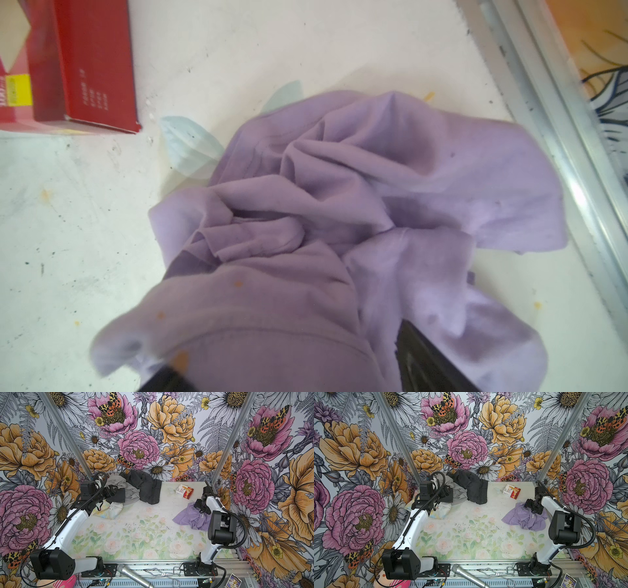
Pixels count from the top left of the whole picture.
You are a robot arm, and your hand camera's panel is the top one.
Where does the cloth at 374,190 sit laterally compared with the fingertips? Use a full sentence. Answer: I need to move sideways to line up with the cloth at 374,190, and the move is 3.6 cm to the right.
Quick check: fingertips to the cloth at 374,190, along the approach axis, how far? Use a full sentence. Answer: Only counting the approach direction, the cloth at 374,190 is forward of the fingertip plane by 4.5 cm.
